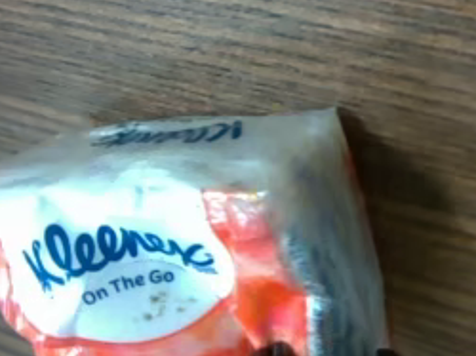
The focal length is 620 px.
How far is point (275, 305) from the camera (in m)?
0.08
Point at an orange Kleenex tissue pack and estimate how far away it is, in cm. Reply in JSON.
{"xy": [170, 237], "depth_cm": 8.0}
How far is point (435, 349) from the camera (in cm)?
10.0
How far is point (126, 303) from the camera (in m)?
0.09
